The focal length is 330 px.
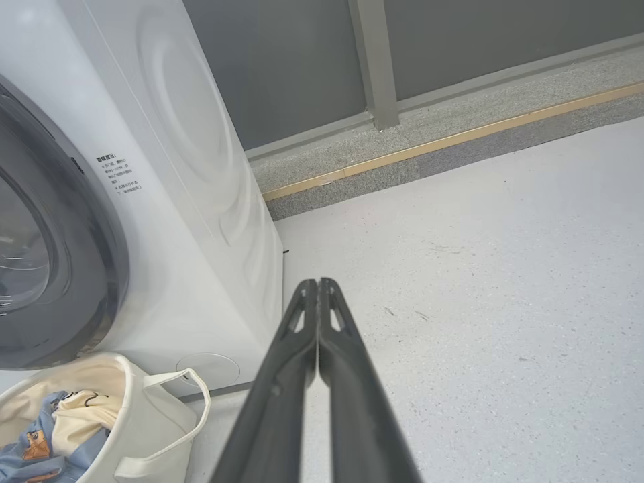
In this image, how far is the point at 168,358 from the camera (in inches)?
22.83

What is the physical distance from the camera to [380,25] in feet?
3.757

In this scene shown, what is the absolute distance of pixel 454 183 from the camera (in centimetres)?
111.8

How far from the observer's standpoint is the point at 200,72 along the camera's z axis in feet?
2.309

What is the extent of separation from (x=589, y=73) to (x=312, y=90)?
3.452 feet

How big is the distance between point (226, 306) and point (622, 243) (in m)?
0.849

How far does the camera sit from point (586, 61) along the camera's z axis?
1.362 meters

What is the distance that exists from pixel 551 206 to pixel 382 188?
512mm

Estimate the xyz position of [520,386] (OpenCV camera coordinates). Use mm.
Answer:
(332, 242, 531)

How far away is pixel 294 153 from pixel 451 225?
733mm

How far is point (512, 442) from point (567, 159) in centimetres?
94.7

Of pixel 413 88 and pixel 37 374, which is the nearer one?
pixel 37 374

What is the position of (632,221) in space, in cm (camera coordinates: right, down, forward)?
(73.1, -4.8, 76.5)

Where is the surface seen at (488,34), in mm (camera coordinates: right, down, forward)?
(649, -812, 1340)

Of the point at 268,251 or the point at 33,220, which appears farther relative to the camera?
the point at 268,251

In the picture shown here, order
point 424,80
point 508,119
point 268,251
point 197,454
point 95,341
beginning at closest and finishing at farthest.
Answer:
point 95,341
point 197,454
point 268,251
point 508,119
point 424,80

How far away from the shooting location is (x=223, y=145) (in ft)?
2.342

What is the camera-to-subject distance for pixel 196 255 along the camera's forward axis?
18.40 inches

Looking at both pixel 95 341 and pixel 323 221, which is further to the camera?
pixel 323 221

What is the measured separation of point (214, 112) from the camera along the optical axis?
721mm

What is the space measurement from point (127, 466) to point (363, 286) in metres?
0.594

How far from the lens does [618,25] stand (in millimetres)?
1380

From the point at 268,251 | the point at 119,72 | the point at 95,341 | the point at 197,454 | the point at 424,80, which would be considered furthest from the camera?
the point at 424,80
